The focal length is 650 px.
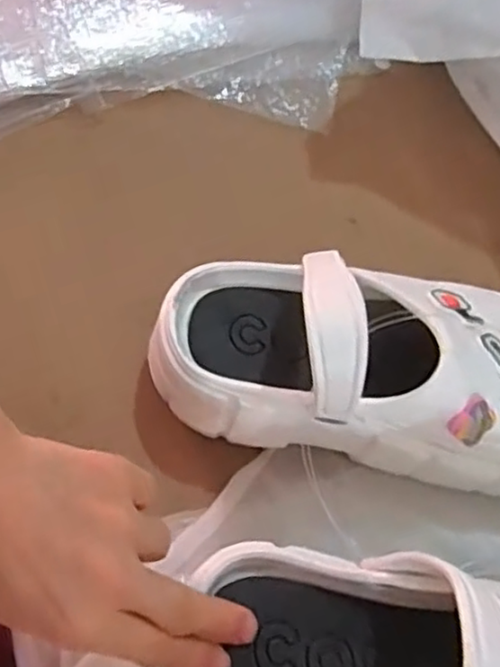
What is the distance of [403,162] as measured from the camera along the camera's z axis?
52.2 cm

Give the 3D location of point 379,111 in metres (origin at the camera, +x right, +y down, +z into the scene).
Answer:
(0.096, -0.176, 0.537)

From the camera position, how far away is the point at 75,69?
0.47 meters

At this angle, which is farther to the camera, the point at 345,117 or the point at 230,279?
the point at 345,117

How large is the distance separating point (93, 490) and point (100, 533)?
0.02 meters

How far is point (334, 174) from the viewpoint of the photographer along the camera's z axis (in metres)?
0.51

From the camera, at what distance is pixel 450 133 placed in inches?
21.05

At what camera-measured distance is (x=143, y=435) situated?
1.274ft

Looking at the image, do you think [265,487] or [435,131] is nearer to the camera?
[265,487]

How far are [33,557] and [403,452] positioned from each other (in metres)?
0.21

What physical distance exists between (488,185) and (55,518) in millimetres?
413

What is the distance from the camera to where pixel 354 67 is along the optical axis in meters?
0.55

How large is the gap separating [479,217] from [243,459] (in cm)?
25.7

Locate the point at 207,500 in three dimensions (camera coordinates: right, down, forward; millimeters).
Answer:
(-28, 95, 381)

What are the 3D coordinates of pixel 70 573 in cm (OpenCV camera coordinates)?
(-6.7, 8.7, 23.4)

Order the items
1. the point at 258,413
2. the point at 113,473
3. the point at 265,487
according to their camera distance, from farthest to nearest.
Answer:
the point at 265,487 > the point at 258,413 > the point at 113,473

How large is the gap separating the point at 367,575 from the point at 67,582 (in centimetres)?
13.8

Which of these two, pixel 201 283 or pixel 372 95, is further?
pixel 372 95

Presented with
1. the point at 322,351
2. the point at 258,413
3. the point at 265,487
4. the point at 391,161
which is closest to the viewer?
the point at 322,351

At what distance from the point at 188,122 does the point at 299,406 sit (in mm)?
263

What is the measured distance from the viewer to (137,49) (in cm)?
48.1

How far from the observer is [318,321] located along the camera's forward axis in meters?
0.29

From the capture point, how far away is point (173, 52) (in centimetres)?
49.3
